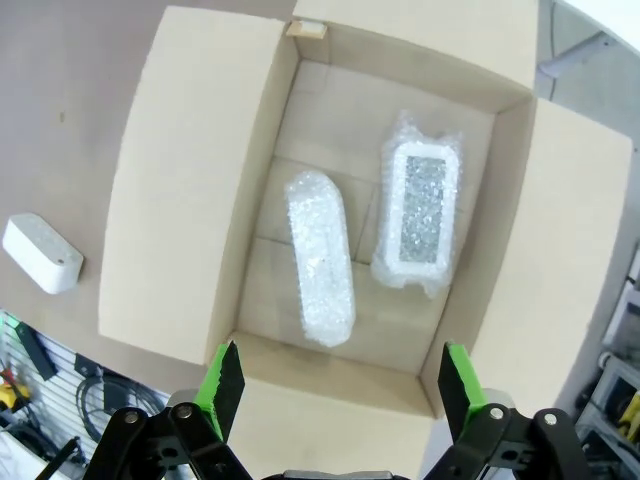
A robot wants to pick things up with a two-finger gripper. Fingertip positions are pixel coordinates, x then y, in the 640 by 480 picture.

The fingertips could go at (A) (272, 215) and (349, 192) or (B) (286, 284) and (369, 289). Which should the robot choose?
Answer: B

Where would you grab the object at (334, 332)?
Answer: [[290, 259], [359, 252]]

